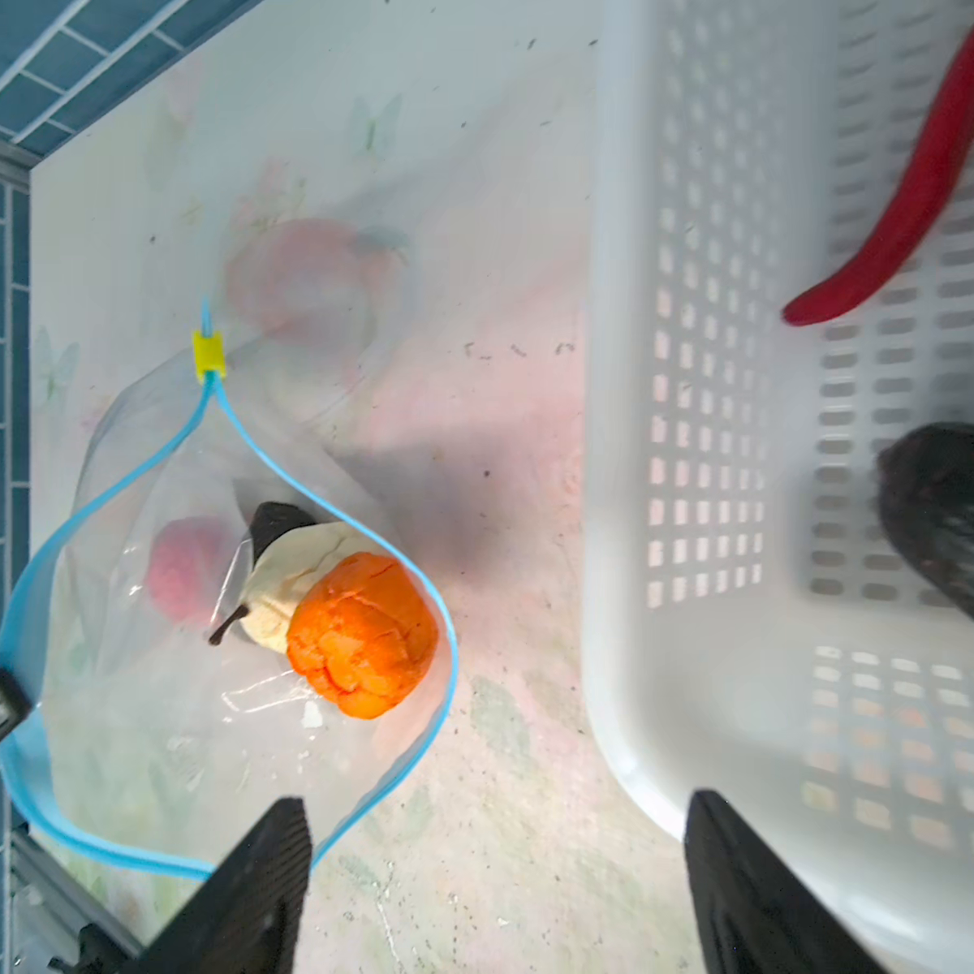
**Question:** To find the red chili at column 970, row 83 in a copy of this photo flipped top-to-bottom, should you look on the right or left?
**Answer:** right

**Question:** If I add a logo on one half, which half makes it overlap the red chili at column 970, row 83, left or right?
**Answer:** right

